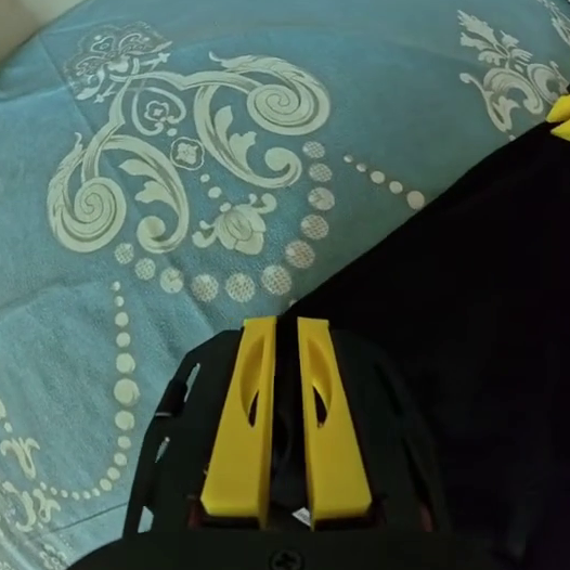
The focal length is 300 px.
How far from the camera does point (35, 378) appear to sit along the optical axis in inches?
9.83

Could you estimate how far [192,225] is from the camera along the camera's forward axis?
27.7cm

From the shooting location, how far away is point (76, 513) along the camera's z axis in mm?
227

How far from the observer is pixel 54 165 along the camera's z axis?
281mm

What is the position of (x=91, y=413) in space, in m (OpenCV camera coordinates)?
(-0.194, 0.121, 0.248)

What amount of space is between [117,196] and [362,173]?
0.24 meters

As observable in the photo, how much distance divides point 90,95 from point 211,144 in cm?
18.9

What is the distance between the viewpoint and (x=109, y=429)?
0.807 feet

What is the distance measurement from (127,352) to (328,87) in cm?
34.4

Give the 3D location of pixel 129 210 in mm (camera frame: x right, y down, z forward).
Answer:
(-152, -77, 277)

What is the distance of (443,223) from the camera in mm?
274

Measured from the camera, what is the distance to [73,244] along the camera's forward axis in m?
0.27

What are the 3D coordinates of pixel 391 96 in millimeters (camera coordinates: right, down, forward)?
(119, -218, 304)

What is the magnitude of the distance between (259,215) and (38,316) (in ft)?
0.84

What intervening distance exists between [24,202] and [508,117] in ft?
2.00

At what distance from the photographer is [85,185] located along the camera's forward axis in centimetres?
27.9

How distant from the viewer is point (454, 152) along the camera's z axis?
11.77 inches

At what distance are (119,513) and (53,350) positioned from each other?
18.5 centimetres
